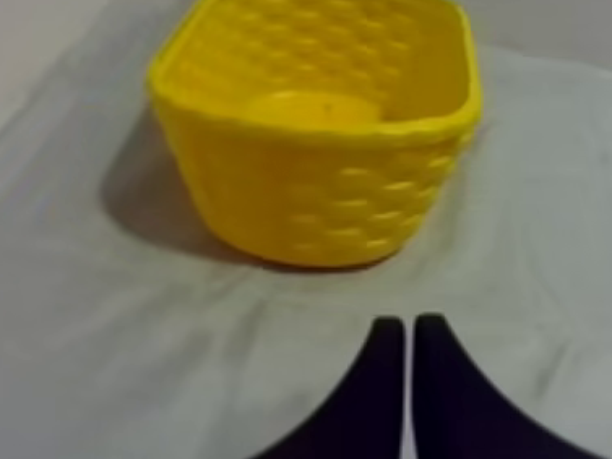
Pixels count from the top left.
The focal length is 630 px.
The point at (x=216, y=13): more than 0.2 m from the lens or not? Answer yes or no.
Yes.
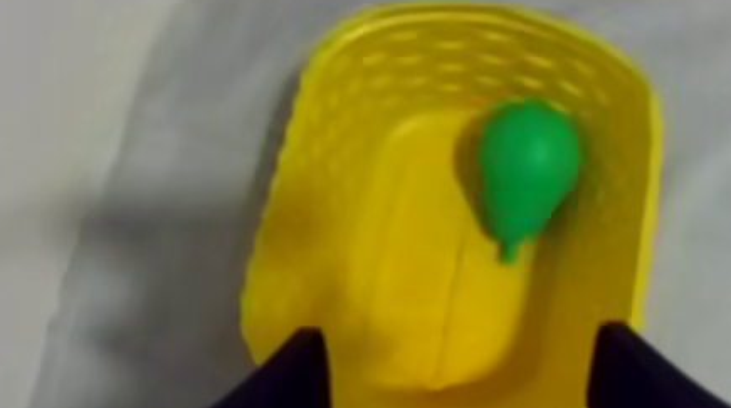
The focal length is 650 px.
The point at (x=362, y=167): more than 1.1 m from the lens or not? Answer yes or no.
No.
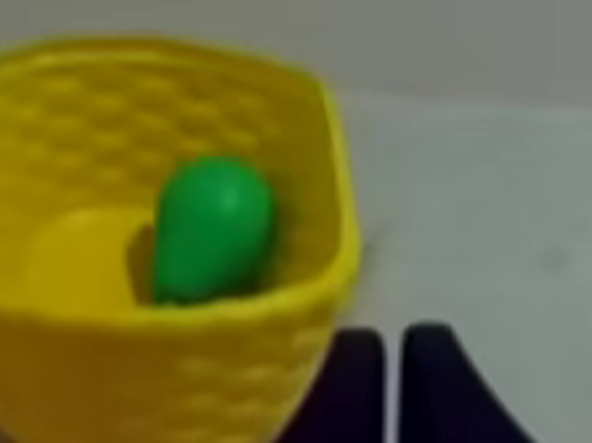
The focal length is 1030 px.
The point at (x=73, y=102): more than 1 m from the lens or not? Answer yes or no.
No.
